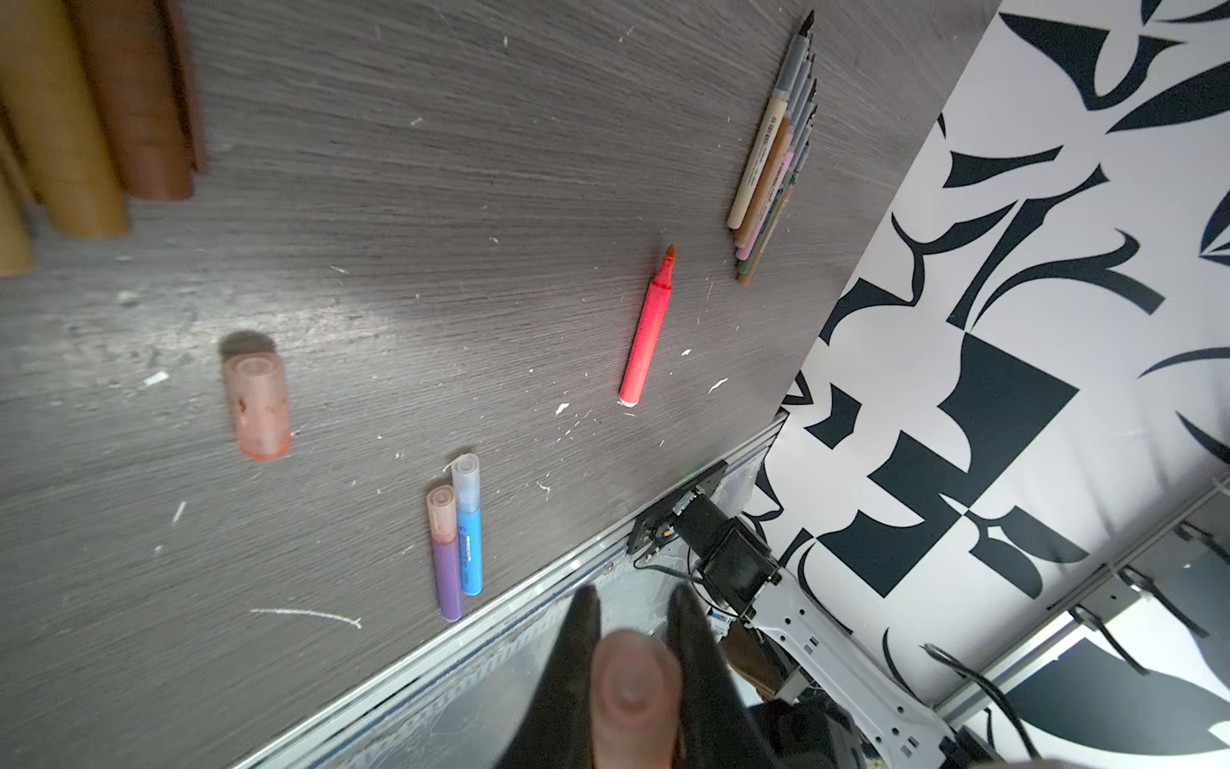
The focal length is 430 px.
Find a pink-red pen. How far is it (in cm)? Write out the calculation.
Pixel: (660, 289)
Endpoints: (628, 406), (671, 244)
Apparent size = √((671 − 628)² + (406 − 244)²) = 168 px
Real size ≈ 11.7 cm
Depth = focal length × real size ÷ apparent size = 430 × 11.7 ÷ 168 = 29.9 cm
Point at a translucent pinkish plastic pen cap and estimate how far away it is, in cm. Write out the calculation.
Pixel: (254, 372)
Endpoints: (251, 354), (265, 460)
Apparent size = √((265 − 251)² + (460 − 354)²) = 107 px
Real size ≈ 3.7 cm
Depth = focal length × real size ÷ apparent size = 430 × 3.7 ÷ 107 = 14.9 cm
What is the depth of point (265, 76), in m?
0.117
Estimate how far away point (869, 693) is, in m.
0.416
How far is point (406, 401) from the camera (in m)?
0.204
